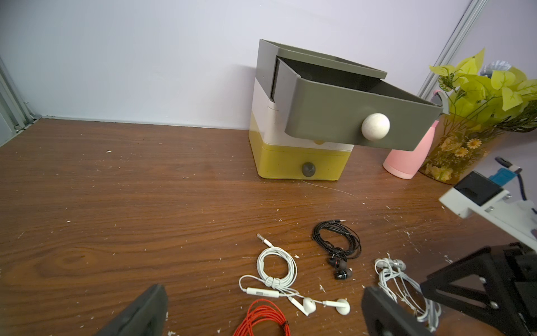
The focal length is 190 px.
<question>Please state the horizontal and vertical adjustment that aligns the gripper's axis with the olive-grey drawer seen at 327,117. Report lengths in cm. A rough figure will do.</question>
<answer>7 to the right; 5 up</answer>
<question>Distance from the jaw tips to the olive-grey drawer seen at 327,117 along the approach axis? Report lengths in cm. A rough figure will do. Number only.</question>
<answer>17</answer>
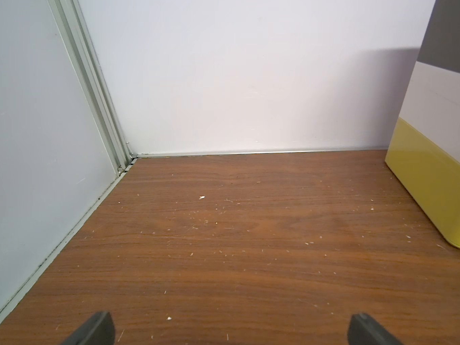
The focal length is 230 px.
<question>Please state the horizontal and vertical adjustment that aligns the gripper's axis with the drawer box seen at 459,118. Report lengths in cm. A rough figure will do.</question>
<answer>23 to the right; 4 up</answer>
<question>Distance from the jaw tips to the drawer box seen at 459,118 along the approach axis? Report lengths in cm. A rough figure will do. Number only.</question>
<answer>18</answer>
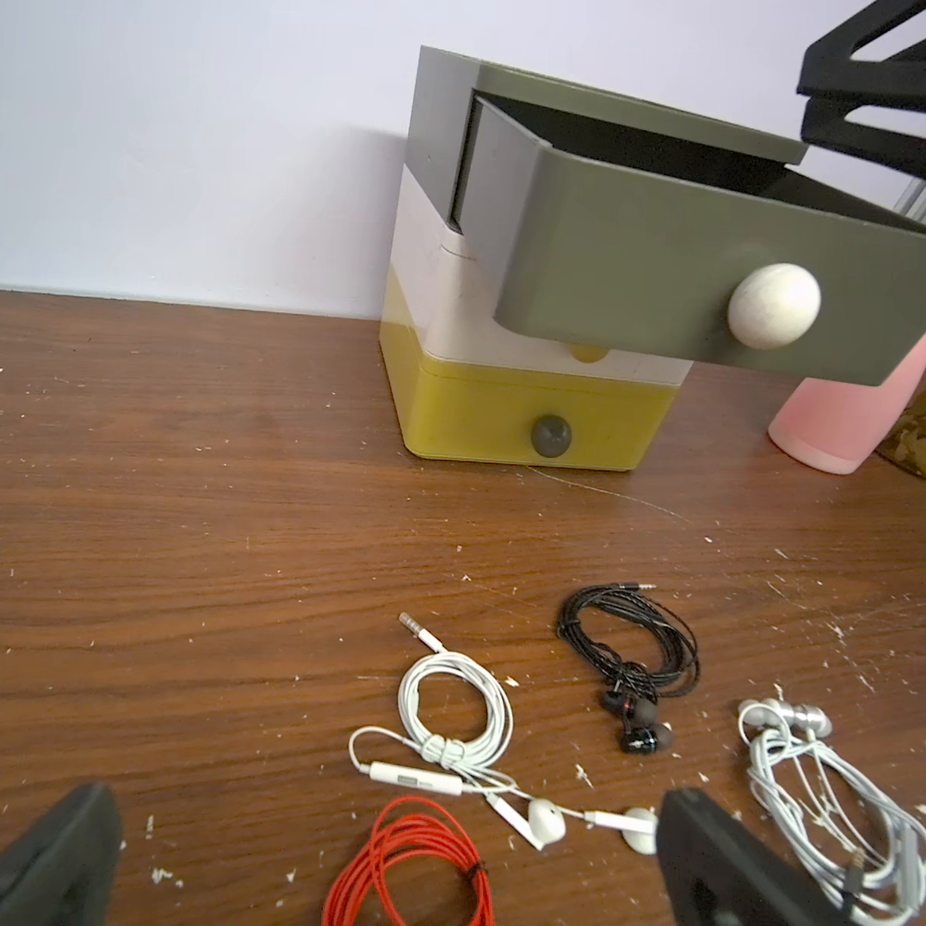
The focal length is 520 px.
<question>Please state the horizontal and vertical adjustment that aligns the gripper's axis with the red earphones seen at 407,874. Report lengths in cm. A rough figure will do.</question>
<answer>0 to the right; 11 down</answer>
<question>Distance from the jaw tips to the red earphones seen at 407,874 along the approach axis? Report lengths in cm. A rough figure will do. Number only.</question>
<answer>5</answer>
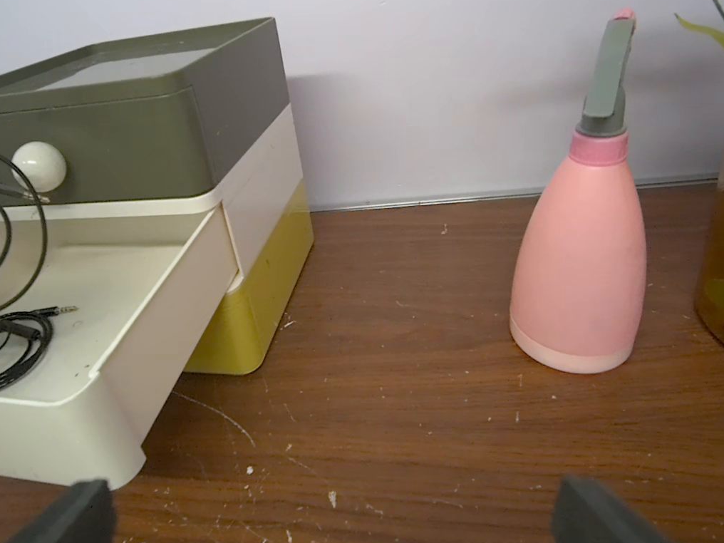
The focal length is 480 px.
<question>Distance from the jaw tips to the open cream drawer seen at 23,422 along the approach axis? Report lengths in cm. A rough figure will do. Number only.</question>
<answer>9</answer>
